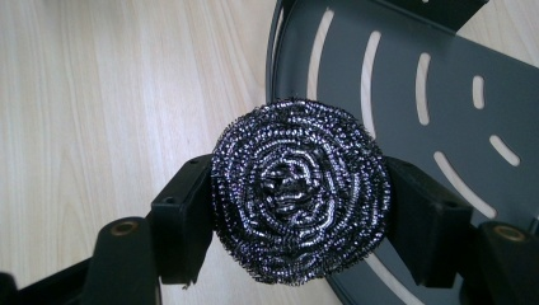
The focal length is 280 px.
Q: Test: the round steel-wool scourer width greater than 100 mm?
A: No.
